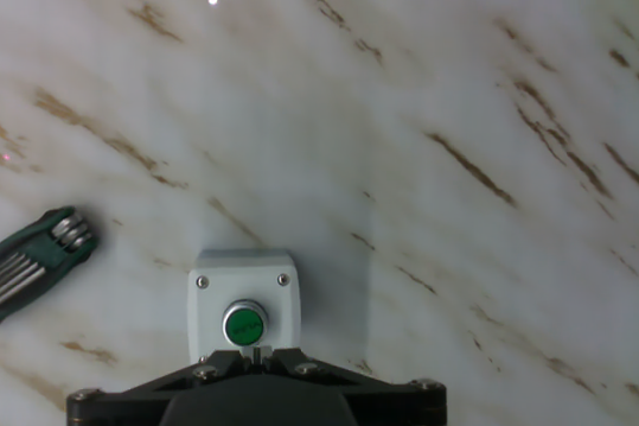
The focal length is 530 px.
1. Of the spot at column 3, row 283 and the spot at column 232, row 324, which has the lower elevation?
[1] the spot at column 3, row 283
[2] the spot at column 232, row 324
[1]
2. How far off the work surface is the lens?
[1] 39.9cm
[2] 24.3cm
[1]
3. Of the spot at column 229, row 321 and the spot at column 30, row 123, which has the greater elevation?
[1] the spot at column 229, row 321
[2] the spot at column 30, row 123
[1]
